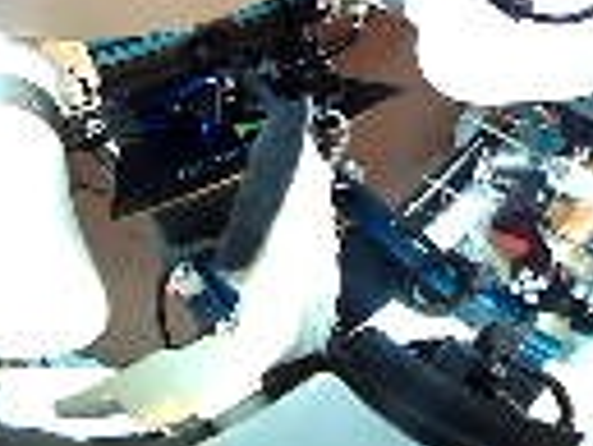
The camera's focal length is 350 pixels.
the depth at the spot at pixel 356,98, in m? Maybe 0.449 meters.
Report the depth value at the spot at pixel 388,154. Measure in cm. It's about 254.5 centimeters away.
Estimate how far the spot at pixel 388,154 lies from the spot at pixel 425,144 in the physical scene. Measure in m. Looks like 0.500 meters.
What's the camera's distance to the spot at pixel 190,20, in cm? It's 31.9 centimeters away.
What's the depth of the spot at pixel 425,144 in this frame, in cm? I'd estimate 284.6 centimeters.
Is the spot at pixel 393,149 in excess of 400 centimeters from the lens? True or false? False.
